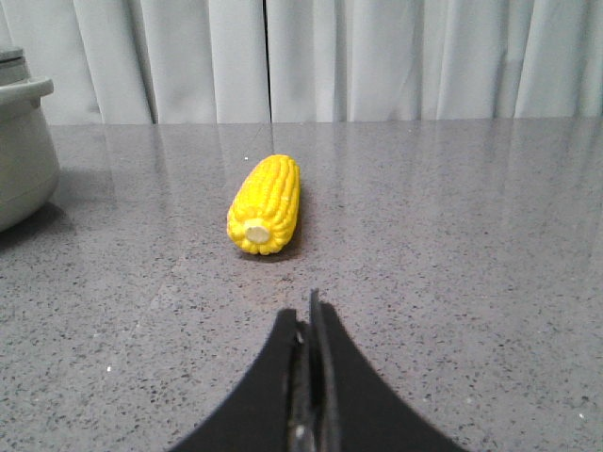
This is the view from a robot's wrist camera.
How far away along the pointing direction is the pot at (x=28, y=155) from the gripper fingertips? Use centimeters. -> 27.6 cm.
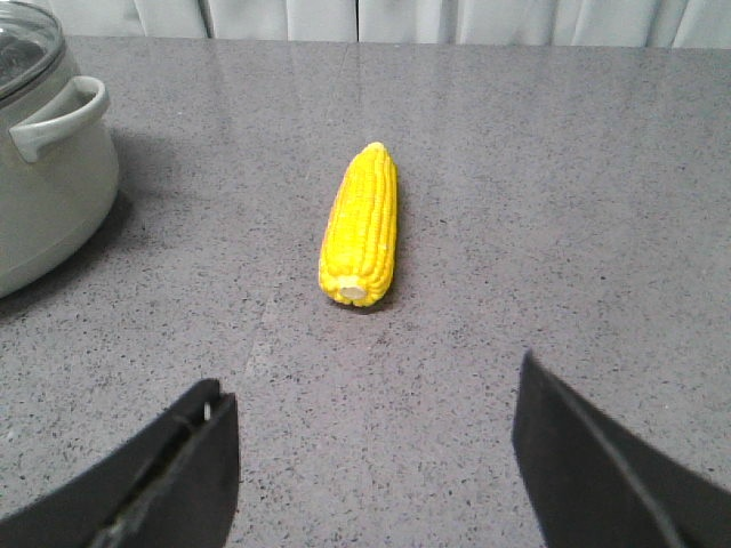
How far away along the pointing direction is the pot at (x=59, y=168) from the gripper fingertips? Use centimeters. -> 27.4 cm.
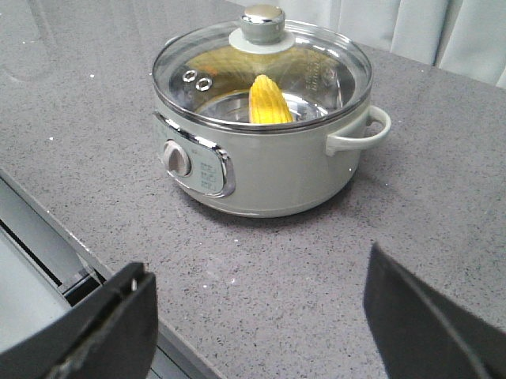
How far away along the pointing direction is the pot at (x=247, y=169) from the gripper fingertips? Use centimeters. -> 25.1 cm.
